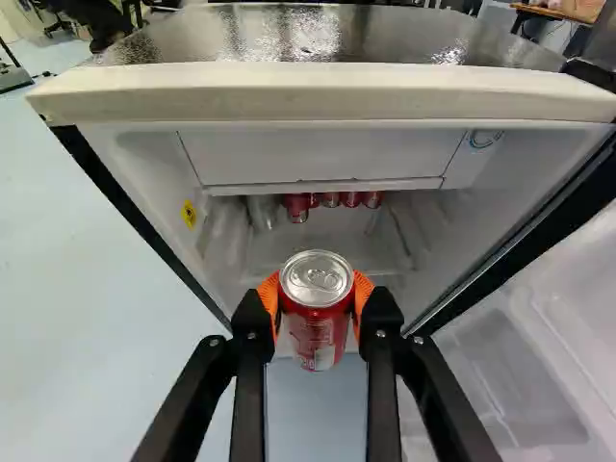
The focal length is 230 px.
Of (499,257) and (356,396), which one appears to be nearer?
(499,257)

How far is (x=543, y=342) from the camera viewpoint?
214 mm

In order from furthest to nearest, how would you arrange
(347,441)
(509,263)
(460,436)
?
(347,441) > (509,263) > (460,436)

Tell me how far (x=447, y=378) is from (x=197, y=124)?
21.1 centimetres

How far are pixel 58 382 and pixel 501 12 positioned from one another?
13.491 feet

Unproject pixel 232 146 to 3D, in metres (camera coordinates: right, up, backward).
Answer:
(-0.092, 0.103, -0.252)

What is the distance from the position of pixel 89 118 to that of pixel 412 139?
0.951 ft

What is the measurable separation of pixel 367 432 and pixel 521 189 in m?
0.31

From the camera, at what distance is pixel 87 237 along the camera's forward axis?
3.540 feet

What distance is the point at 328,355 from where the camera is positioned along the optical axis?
7.69 inches

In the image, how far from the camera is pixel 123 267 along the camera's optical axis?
98.1cm

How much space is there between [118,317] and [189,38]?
1.00m

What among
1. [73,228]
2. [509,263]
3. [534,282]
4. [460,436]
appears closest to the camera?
[460,436]

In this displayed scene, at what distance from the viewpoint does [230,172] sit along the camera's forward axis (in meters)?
0.28

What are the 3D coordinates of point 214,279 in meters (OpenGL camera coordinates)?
(-0.158, -0.060, -0.354)

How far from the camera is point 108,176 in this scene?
18.6 cm

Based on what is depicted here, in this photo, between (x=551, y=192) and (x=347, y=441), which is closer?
(x=551, y=192)

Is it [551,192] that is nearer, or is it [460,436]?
[460,436]

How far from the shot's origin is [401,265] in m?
0.55

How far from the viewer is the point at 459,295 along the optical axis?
387 millimetres

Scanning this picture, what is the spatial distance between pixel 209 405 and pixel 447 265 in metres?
0.41

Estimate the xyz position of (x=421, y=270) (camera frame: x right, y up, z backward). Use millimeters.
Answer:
(221, -65, -488)

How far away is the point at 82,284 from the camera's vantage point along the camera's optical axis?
3.040ft
